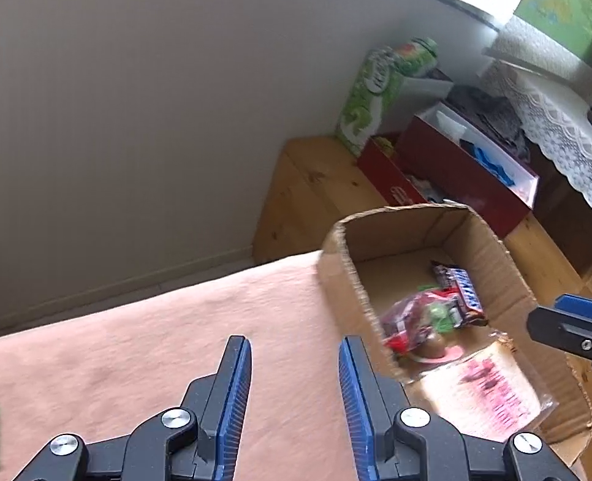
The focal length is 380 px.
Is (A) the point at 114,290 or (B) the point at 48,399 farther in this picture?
(A) the point at 114,290

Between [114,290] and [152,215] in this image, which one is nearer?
[152,215]

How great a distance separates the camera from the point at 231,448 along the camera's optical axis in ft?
0.247

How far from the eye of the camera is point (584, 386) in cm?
64.7

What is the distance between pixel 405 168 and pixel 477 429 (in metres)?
0.645

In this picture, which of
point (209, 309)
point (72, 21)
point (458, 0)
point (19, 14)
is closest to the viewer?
point (209, 309)

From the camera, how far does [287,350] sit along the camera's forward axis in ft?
0.901

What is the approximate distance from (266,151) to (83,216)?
0.429 meters

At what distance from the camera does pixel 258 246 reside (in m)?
1.091

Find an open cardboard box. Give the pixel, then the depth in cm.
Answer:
(505, 258), 31.8 cm

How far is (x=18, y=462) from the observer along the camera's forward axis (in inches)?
6.38

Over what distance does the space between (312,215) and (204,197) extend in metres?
0.253

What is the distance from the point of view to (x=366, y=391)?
0.090 metres

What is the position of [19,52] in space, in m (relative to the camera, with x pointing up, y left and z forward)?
(0.268, 0.388, 0.375)

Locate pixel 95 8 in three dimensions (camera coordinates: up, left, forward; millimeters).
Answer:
(326, 278, 400)

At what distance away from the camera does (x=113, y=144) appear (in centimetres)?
60.6

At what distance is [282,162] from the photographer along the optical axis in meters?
0.875
